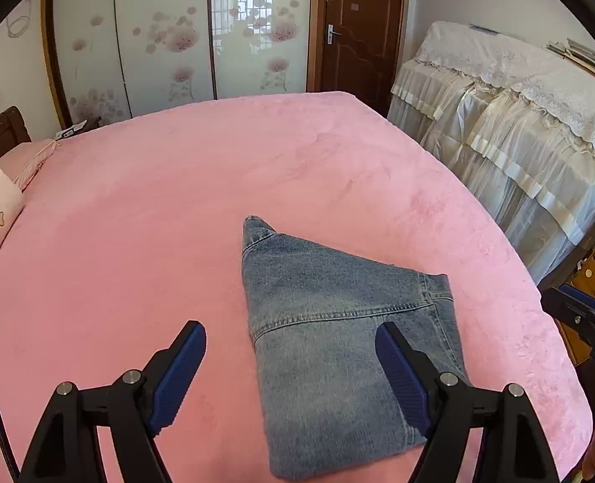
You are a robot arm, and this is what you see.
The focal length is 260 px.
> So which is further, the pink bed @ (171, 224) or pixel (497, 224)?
Pixel (497, 224), it's more distant.
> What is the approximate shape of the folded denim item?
The folded denim item has an irregular four-sided shape.
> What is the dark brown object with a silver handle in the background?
A door
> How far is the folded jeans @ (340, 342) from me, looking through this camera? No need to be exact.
Its depth is about 0.28 m.
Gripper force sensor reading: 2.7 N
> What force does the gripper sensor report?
The gripper sensor reports a force of 2.7 N.
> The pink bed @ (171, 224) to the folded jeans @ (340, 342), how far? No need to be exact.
Roughly 0.40 m.
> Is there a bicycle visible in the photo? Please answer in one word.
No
